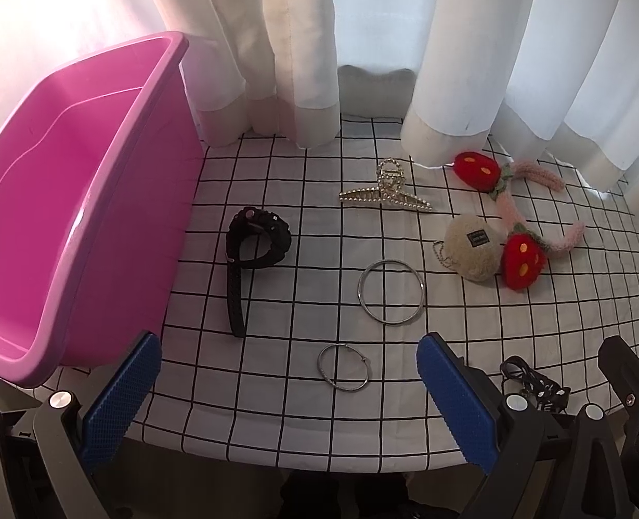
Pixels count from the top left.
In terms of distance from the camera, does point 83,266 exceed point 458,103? No
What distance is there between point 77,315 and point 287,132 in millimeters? 345
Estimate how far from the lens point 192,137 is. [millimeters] 353
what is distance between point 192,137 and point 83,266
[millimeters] 255
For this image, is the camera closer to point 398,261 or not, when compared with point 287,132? Yes
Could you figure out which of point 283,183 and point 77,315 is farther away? point 283,183
